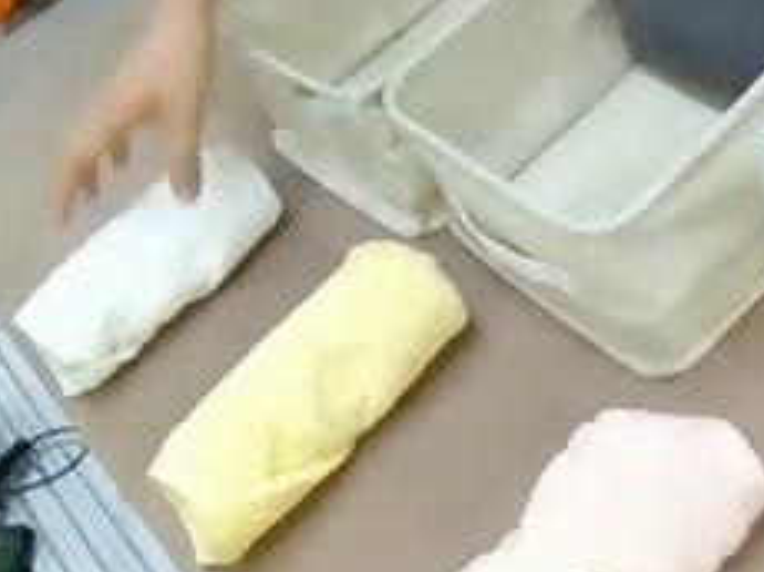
i wonder if the yellow roll is wider than 7 centimetres
Answer: Yep.
Compute the depth of the pink towel in camera coordinates. [cm] Answer in a sentence.
Answer: From the viewpoint of this photo, the pink towel is 54.6 centimetres away.
The yellow roll — depth? [cm] Answer in a sentence.
Answer: In camera coordinates, the yellow roll has a depth of 71.3 centimetres.
